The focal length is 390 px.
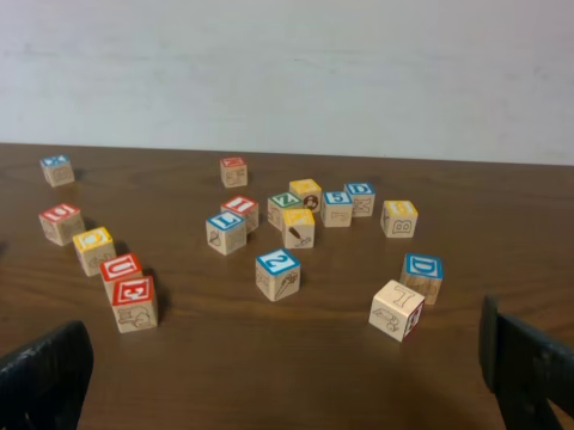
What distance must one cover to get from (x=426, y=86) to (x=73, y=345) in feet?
1.890

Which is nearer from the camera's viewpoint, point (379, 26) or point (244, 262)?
point (244, 262)

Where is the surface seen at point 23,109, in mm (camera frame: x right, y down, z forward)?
(-418, -168, 602)

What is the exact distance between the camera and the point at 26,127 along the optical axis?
617mm

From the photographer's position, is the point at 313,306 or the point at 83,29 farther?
the point at 83,29

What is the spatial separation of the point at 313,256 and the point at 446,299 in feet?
0.427

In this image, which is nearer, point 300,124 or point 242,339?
point 242,339

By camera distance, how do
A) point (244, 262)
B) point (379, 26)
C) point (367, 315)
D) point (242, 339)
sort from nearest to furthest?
point (242, 339), point (367, 315), point (244, 262), point (379, 26)

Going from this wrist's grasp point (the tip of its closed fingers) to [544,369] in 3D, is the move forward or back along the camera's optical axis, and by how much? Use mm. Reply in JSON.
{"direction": "back", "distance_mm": 20}

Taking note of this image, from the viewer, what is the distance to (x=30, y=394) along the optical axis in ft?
0.230

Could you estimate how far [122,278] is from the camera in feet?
1.040

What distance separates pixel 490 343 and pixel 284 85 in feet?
1.726

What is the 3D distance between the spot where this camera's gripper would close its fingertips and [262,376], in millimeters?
200

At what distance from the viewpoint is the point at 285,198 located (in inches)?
17.10

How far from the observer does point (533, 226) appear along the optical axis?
45.9 cm

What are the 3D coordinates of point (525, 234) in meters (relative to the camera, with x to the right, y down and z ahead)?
(0.272, 0.022, 0.444)

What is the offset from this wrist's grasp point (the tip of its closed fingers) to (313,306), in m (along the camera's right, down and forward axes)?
(0.025, 0.045, 0.243)

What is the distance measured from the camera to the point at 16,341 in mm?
296

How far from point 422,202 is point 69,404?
47.4cm

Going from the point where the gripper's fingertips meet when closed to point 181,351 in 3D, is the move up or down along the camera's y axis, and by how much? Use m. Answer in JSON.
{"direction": "down", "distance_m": 0.070}

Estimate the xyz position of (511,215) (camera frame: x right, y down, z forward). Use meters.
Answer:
(0.276, 0.001, 0.480)

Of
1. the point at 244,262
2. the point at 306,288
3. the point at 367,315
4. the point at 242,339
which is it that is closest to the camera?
the point at 242,339

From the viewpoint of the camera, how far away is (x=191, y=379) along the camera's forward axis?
27.4 cm

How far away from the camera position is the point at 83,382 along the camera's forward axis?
0.090 meters

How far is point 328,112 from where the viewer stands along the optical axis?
58.5cm

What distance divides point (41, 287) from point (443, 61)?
557 millimetres

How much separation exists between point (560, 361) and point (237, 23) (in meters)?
0.553
